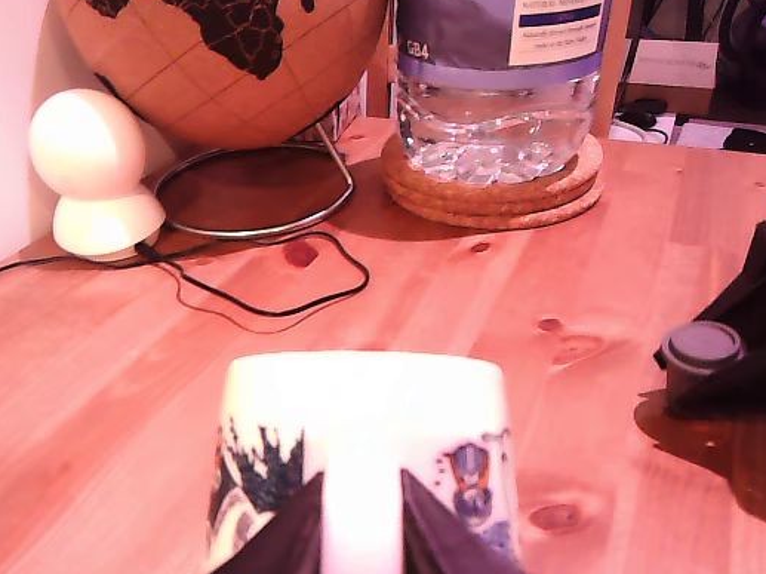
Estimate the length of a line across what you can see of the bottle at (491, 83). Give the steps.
Actual size: about 14.7 cm
Opposite edges: (397, 83), (597, 83)
Size in the image = 597 - 397 = 200 px
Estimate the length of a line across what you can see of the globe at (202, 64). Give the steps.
Actual size: about 20.1 cm
Opposite edges: (88, 64), (366, 64)
Size in the image = 366 - 88 = 278 px
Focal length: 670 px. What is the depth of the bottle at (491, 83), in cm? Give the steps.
Distance = focal length * actual size / size in the image = 670 * 14.7 / 200 = 49.2 cm
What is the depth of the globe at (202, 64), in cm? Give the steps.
Distance = focal length * actual size / size in the image = 670 * 20.1 / 278 = 48.4 cm
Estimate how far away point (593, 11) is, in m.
0.45
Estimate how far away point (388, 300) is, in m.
0.46
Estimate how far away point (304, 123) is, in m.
0.52
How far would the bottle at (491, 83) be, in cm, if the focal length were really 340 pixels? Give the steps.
Distance = focal length * actual size / size in the image = 340 * 14.7 / 200 = 25.0 cm
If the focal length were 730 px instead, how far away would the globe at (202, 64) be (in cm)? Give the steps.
Distance = focal length * actual size / size in the image = 730 * 20.1 / 278 = 52.8 cm
